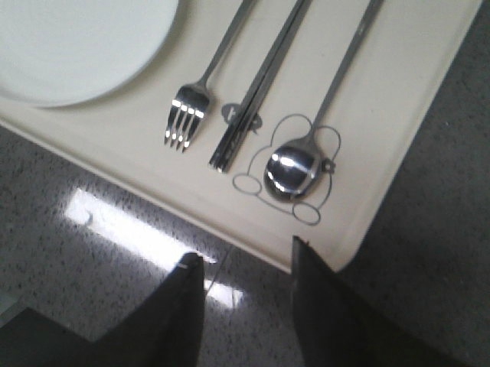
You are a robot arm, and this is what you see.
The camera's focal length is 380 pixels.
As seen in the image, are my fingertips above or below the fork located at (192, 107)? below
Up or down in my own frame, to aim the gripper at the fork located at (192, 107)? up
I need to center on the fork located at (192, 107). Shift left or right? left
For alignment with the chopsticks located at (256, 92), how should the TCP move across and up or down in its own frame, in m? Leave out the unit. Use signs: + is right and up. 0.006, 0.031
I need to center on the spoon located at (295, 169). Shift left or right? right
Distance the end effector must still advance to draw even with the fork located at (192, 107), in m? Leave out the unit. 0.169
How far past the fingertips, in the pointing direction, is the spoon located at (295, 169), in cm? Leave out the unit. 14.5
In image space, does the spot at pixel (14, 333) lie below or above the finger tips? below
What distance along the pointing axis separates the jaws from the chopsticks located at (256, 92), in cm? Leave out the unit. 18.1
